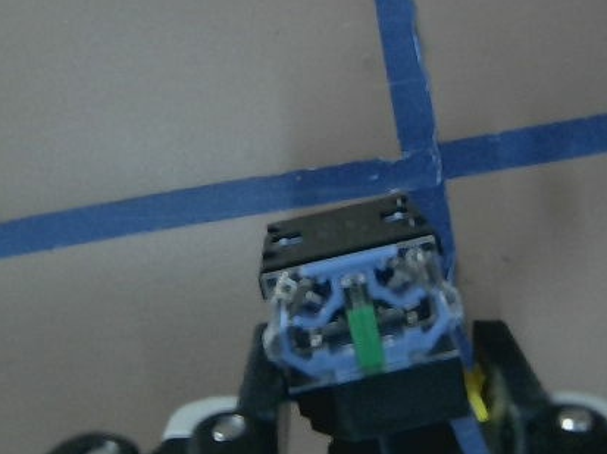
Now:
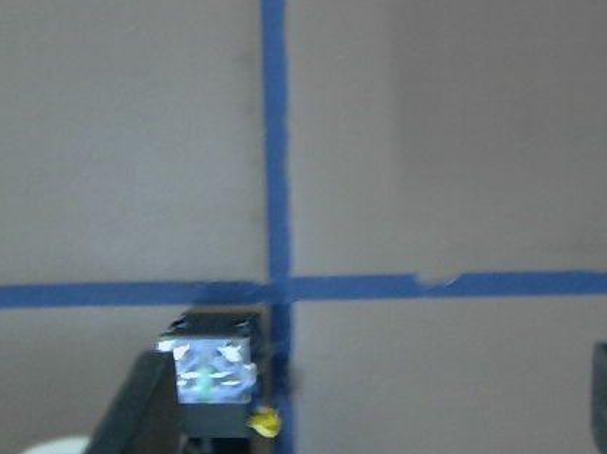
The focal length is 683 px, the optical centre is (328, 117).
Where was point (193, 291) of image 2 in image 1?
[285, 188]
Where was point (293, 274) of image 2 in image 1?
[438, 138]
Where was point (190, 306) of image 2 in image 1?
[287, 211]
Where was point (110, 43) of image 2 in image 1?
out of view
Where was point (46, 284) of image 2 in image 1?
[55, 212]
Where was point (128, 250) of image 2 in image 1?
[173, 141]
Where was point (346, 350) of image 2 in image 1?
[534, 245]
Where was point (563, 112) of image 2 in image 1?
out of view
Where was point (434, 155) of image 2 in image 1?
out of view
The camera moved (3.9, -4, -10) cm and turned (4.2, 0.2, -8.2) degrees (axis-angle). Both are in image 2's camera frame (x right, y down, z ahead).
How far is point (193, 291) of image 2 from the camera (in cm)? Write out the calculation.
Same point in image 1: (285, 188)
Lens distortion: small
Without the rotation = (285, 188) rotated by (-4.2, -0.2, 8.2) degrees = (269, 232)
Shift in x = 269 - 193 = 76 px
Pixels from centre = 269 - 328 = -59 px
Depth = (focal length · move right - pixels from centre · move ahead) / shift = (683 · 3.9 - (-59) · (-10)) / 76 = (2663.7 - 590) / 76 = 2073.7 / 76 = 27.3 cm
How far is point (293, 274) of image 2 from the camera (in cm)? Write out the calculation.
Same point in image 1: (438, 138)
Lens distortion: small
Without the rotation = (438, 138) rotated by (-4.2, -0.2, 8.2) degrees = (428, 204)
Shift in x = 428 - 293 = 135 px
Pixels from centre = 428 - 328 = 100 px
Depth = (focal length · move right - pixels from centre · move ahead) / shift = (683 · 3.9 - 100 · (-10)) / 135 = (2663.7 - (-1000)) / 135 = 3663.7 / 135 = 27.1 cm
